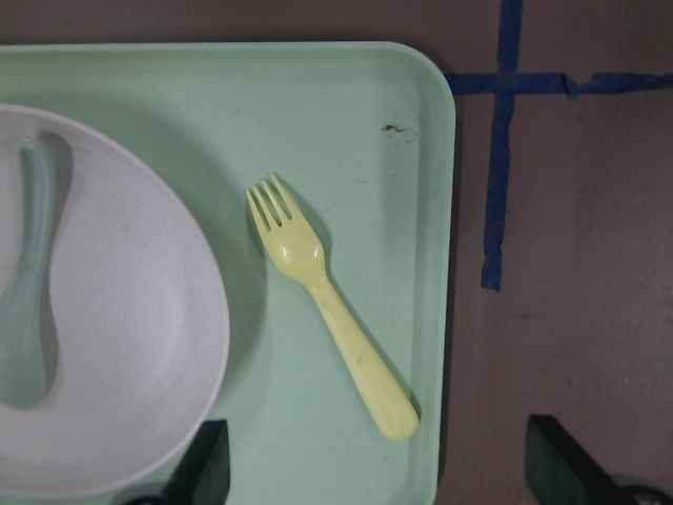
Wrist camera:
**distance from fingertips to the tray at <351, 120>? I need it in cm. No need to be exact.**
14 cm

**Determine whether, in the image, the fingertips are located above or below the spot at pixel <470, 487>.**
above

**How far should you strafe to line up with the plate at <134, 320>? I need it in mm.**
119 mm to the left

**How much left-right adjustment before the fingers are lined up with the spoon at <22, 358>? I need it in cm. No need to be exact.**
18 cm to the left

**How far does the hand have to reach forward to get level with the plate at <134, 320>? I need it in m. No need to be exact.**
0.09 m

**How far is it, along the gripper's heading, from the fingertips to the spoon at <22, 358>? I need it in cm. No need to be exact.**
9 cm

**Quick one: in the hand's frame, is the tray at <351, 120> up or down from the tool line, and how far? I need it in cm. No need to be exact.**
11 cm up

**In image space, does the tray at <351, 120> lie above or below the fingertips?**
above

